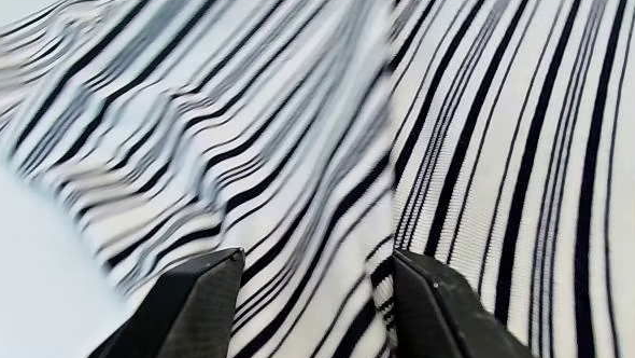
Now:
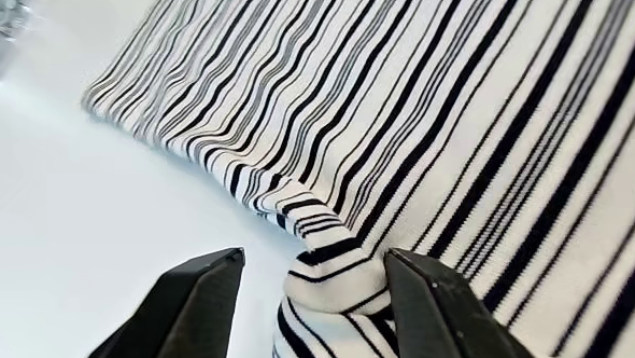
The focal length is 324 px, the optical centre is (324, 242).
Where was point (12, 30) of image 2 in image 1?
out of view
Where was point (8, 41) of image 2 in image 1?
out of view
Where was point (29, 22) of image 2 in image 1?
out of view
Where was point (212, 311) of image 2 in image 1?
on the gripper
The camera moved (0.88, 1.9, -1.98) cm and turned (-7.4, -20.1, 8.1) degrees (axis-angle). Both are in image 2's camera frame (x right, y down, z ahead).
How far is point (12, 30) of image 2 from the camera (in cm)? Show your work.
Same point in image 1: out of view, so can't triangulate
Depth ≈ 42.4 cm
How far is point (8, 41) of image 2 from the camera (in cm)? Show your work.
Same point in image 1: out of view, so can't triangulate
Depth ≈ 41.6 cm
